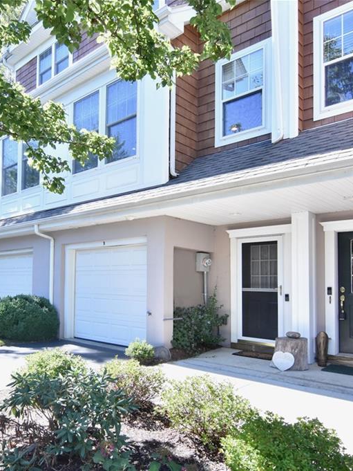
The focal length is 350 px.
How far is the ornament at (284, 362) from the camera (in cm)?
535.0
